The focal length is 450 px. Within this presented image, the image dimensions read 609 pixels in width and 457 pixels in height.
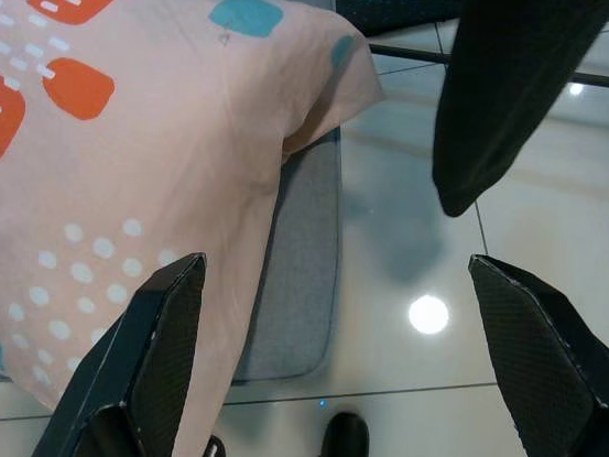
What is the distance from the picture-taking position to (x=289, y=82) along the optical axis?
0.372m

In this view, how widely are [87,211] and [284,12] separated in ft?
0.775

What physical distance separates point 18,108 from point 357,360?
2.071 ft

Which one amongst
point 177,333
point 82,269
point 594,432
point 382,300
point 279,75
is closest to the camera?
point 594,432

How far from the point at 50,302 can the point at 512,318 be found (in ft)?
0.993

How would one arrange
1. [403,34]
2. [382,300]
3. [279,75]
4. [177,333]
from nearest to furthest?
[177,333] → [279,75] → [382,300] → [403,34]

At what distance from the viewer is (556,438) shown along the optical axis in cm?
7.8

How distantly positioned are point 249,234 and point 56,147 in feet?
0.518

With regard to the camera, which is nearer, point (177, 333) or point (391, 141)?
point (177, 333)

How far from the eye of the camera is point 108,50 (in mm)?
338

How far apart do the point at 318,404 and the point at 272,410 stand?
8.2cm

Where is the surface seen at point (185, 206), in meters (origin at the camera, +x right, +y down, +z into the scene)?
(-0.085, -0.016, 0.320)

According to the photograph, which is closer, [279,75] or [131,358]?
[131,358]

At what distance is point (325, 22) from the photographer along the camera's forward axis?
401mm

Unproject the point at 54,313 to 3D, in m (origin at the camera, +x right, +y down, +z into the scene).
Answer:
(-0.169, 0.057, 0.305)

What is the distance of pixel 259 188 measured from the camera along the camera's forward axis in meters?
0.381

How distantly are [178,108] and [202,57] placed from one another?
0.049 m

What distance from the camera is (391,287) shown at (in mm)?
809

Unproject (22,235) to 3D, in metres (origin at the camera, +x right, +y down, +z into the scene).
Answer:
(-0.196, 0.004, 0.310)

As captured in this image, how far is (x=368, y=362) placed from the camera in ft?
2.549

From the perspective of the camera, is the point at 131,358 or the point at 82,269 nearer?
the point at 131,358

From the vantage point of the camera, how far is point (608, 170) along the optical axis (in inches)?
32.19

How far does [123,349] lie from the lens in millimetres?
76
